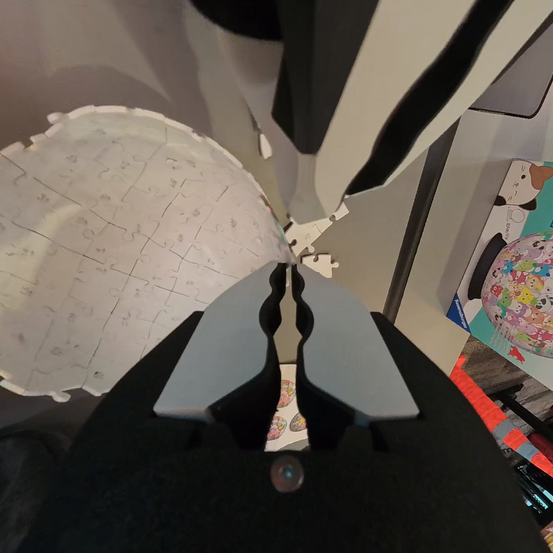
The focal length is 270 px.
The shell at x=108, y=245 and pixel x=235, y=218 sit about 3.1 inches from each other.
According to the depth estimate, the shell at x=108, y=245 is 6.7 inches from the camera.
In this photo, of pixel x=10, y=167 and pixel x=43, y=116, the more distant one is pixel x=43, y=116.
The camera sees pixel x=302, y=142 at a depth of 2.3 inches.
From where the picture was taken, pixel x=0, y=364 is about 4.4 inches away.
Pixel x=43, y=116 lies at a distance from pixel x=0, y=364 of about 4.9 inches.
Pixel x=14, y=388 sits 4.3 inches from the camera.
